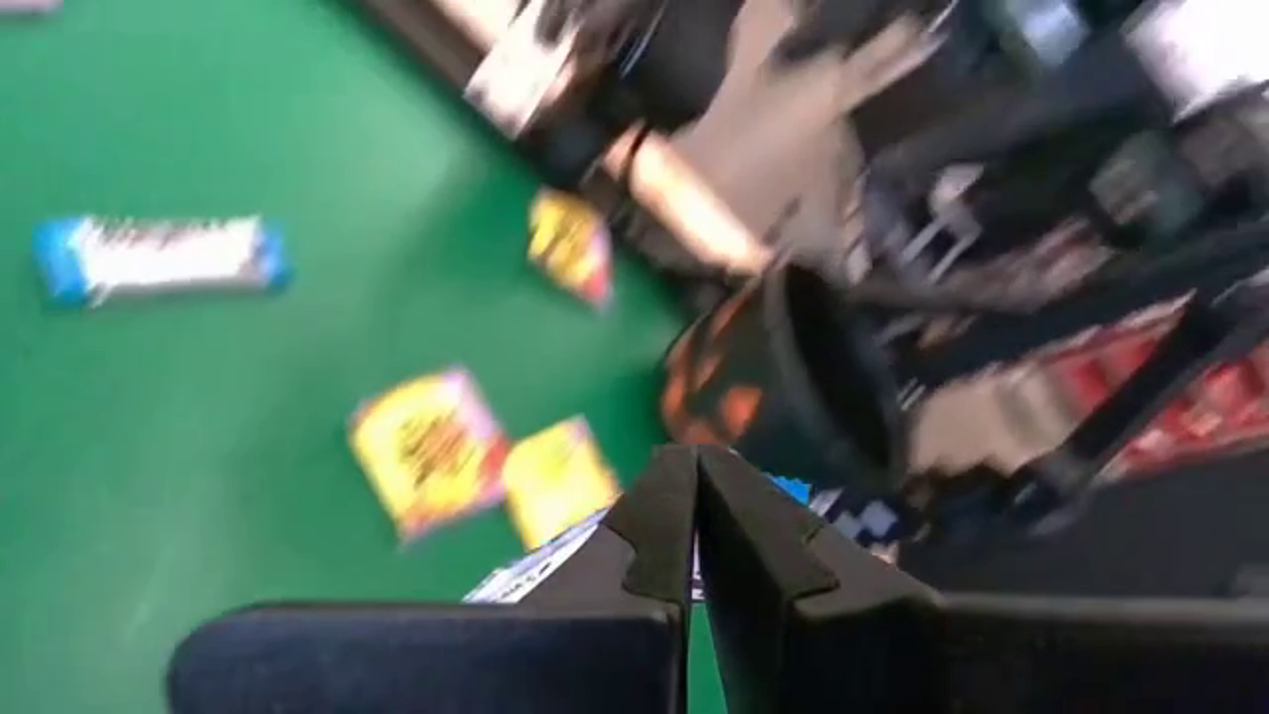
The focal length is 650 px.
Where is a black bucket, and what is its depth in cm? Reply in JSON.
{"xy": [782, 389], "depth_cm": 39.2}
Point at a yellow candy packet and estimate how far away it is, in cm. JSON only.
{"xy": [570, 240], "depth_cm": 48.5}
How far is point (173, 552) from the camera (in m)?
0.25
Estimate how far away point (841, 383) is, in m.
0.54
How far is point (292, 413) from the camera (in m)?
0.31
